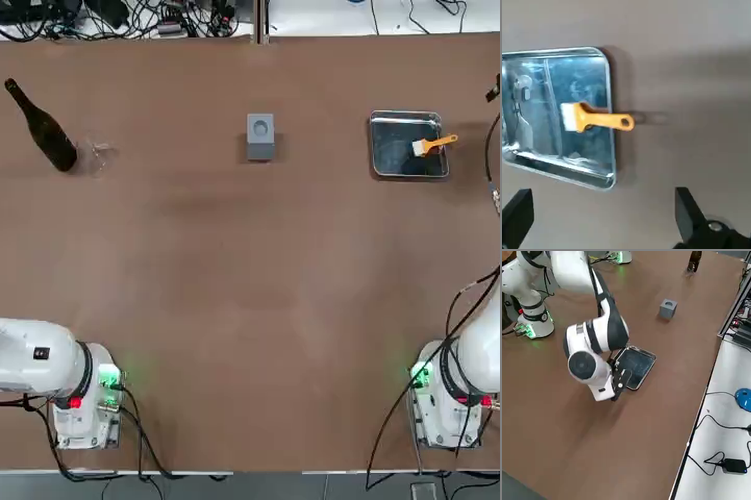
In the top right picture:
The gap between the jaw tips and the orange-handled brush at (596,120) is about 17.6 cm.
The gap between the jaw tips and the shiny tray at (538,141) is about 30.6 cm.
